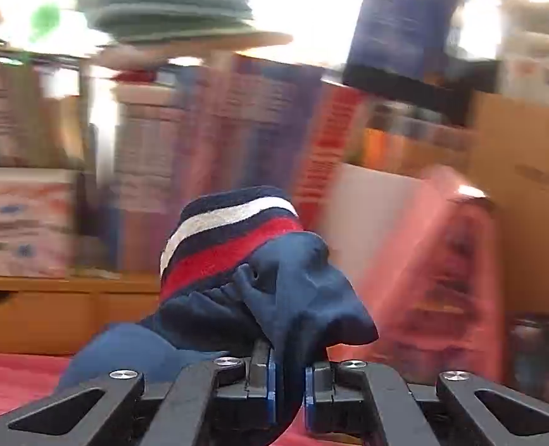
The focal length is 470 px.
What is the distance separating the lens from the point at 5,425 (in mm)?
66

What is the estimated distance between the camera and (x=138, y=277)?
0.45 metres

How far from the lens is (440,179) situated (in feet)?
1.14

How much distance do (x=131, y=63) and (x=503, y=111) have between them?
38.1 centimetres

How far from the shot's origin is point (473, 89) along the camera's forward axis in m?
0.48

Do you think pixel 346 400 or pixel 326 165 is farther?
pixel 326 165

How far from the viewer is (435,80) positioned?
479 millimetres

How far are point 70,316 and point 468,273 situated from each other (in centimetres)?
36.7

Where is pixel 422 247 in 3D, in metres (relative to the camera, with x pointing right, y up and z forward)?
(0.106, -0.017, 0.330)

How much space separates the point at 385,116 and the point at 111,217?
0.974 feet

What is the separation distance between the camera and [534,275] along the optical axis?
0.42 m

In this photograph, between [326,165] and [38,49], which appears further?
[326,165]

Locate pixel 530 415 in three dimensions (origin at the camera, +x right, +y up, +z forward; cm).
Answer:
(4.6, -3.5, 7.1)

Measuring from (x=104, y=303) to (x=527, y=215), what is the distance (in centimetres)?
42.9

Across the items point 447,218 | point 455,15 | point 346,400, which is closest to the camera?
point 346,400

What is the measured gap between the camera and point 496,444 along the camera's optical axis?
6.1 cm

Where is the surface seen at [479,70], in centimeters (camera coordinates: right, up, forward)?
(22.8, 17.1, 47.6)

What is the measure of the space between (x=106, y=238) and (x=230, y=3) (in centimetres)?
29.0

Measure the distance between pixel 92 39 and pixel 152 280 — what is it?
10.14 inches

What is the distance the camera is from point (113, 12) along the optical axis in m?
0.44

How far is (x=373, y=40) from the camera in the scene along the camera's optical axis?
1.576ft

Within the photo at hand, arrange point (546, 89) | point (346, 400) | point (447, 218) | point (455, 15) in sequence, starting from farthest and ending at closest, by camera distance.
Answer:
point (455, 15), point (546, 89), point (447, 218), point (346, 400)

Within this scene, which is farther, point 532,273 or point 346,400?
point 532,273
